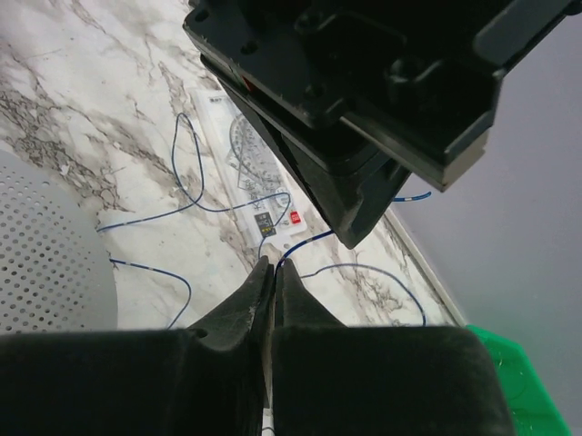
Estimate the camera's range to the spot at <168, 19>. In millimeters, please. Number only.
380
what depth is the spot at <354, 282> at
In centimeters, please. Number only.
43
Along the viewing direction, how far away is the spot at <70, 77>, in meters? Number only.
0.30
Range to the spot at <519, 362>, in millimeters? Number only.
465
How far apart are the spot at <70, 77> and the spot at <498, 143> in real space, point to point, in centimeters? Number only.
44
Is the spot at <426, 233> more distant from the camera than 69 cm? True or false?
false
